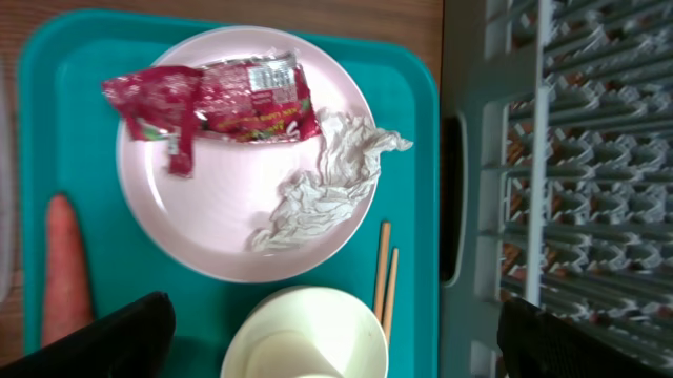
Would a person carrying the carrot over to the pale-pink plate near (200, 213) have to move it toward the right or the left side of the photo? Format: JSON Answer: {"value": "right"}
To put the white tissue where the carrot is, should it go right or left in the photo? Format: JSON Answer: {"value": "left"}
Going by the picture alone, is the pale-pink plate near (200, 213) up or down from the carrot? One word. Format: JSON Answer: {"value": "up"}
